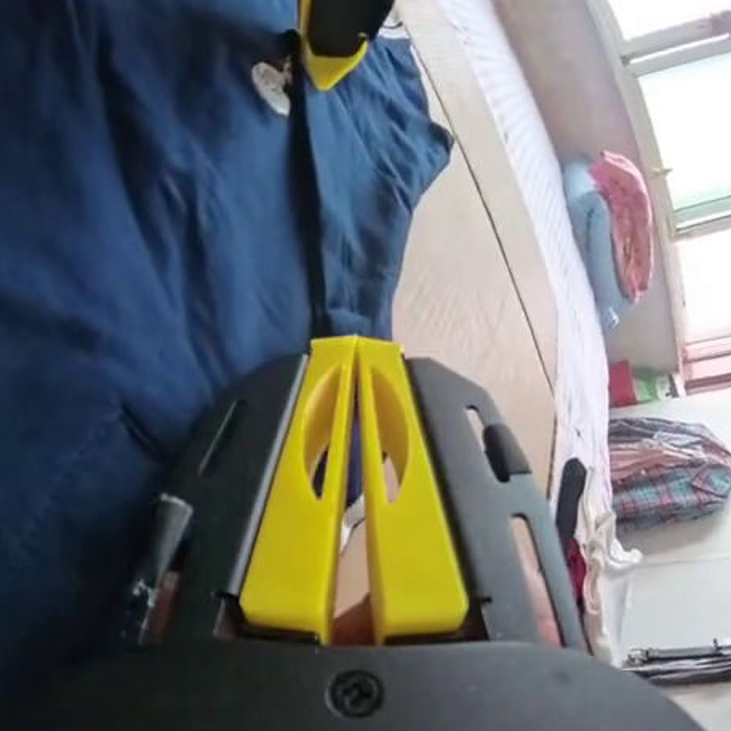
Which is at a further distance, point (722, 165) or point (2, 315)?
point (722, 165)

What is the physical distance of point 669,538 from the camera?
196.8 centimetres

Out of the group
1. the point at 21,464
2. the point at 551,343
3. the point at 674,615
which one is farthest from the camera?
the point at 674,615

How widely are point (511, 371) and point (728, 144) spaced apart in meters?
3.048

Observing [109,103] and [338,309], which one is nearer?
[109,103]

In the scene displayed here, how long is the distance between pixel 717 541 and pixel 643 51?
109.03 inches

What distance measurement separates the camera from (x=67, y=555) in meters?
0.115

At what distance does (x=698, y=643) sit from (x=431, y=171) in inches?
92.22

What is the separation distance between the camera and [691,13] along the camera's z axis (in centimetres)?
173.6

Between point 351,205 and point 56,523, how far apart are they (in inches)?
9.54

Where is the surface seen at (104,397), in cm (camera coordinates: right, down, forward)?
(-8.6, 1.1, 13.4)

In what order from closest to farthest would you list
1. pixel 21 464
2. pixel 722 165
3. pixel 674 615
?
1. pixel 21 464
2. pixel 674 615
3. pixel 722 165

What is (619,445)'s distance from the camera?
7.570 feet

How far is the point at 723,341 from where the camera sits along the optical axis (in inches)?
113.84

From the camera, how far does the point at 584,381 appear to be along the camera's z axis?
134.0 centimetres

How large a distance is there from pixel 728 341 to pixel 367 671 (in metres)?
4.014

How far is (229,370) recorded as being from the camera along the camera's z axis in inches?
7.34

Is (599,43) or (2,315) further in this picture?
(599,43)

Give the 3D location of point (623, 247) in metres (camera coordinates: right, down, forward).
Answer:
(1.319, -0.593, 2.033)

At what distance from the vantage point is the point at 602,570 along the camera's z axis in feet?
2.073

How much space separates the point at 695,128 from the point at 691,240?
0.782 metres

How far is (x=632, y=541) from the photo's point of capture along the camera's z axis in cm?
204.5

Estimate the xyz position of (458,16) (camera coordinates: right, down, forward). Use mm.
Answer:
(257, -942, 987)
